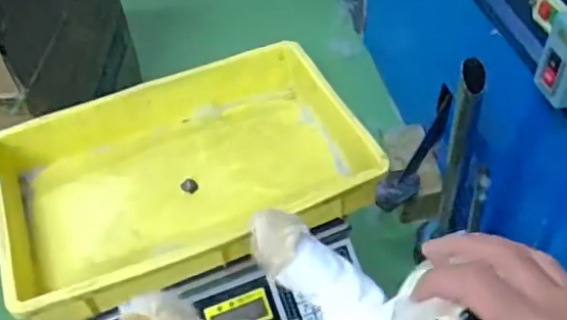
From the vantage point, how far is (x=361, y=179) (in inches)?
23.12

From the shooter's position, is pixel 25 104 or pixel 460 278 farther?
pixel 25 104

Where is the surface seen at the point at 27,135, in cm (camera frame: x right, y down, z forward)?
(-27.7, -2.7, 66.6)

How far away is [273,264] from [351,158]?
285mm

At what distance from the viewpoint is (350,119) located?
620mm

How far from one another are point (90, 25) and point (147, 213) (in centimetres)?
62.6

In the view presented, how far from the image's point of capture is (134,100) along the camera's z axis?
2.295 feet

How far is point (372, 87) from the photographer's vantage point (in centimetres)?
151.7

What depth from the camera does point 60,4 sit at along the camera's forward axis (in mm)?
1028

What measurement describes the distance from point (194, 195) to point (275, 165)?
3.69 inches

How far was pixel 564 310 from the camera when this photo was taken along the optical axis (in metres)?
0.283

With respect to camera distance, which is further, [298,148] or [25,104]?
[25,104]

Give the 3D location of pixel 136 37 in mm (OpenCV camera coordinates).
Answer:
(-357, -298, 1488)

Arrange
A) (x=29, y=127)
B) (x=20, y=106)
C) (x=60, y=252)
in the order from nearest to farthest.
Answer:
(x=60, y=252)
(x=29, y=127)
(x=20, y=106)

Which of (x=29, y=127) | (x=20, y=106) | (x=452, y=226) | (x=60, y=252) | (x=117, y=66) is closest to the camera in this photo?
(x=60, y=252)

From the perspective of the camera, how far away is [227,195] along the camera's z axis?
0.647 m

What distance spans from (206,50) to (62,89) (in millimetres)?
559

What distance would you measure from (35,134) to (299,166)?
0.948 feet

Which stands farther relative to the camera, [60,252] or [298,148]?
[298,148]

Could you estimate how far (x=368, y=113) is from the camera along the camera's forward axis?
1.387 metres

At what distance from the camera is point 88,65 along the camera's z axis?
1.127 metres

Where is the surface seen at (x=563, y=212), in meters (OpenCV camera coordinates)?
(0.464, 0.086, 0.994)

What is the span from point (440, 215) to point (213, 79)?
52.5cm
